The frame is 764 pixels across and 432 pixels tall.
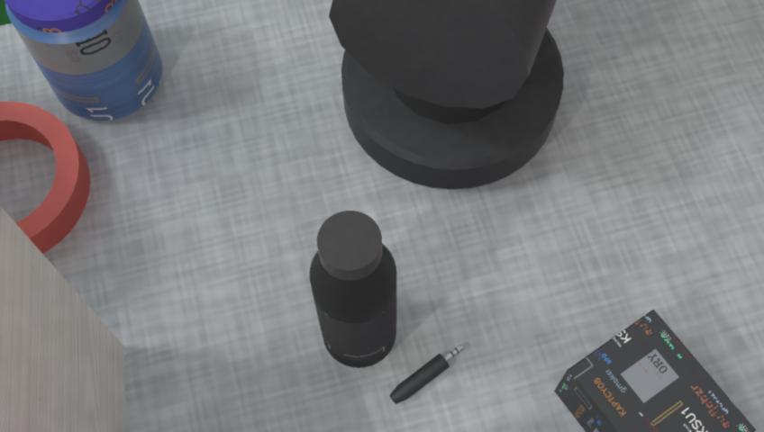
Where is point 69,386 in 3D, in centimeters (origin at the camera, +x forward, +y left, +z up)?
(44.4, 14.6, -8.0)

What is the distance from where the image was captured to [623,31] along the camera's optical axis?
64.8cm

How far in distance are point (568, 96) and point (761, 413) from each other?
23.0 centimetres

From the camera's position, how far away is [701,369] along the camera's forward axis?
501 mm

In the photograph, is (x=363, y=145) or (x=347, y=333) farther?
(x=363, y=145)

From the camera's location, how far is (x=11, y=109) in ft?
1.97

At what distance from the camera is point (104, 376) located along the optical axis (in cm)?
50.8

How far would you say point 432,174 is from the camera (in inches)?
22.78

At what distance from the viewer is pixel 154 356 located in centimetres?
55.6

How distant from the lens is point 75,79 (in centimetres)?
57.2

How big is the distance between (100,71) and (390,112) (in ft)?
0.58

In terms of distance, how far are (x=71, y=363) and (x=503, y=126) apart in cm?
28.4

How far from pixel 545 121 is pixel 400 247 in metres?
0.12

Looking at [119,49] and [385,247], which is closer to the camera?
[385,247]

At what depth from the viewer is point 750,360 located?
55.1 centimetres

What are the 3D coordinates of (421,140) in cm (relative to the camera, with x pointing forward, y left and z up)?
(57.4, -2.4, 4.6)

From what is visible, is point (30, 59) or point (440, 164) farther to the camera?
point (30, 59)
